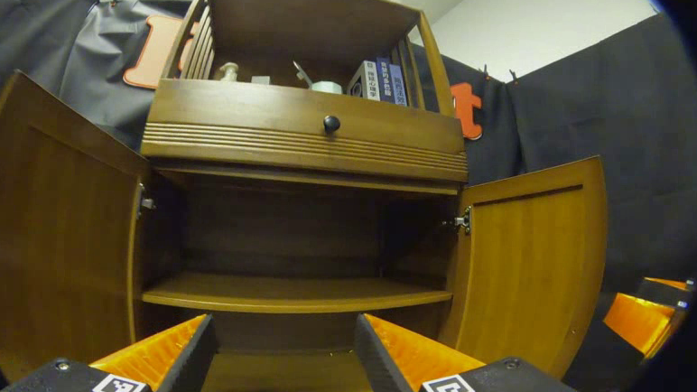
### What's the range from the camera to the point at (349, 295)? (Unit: cm) Leave out the unit.
47.3

### depth from camera for the point at (460, 67)
(Unit: cm) Leave out the unit.
107.6

### Which one is less deep in the scene, the point at (265, 350) or the point at (55, 210)?
point at (55, 210)

### From the camera, how far is the point at (277, 74)? (Unit: cm) Leave out the unit.
77.8

### What depth would a depth sensor at the camera report for the point at (430, 163)? (Unit: cm) Leave out the unit.
46.5

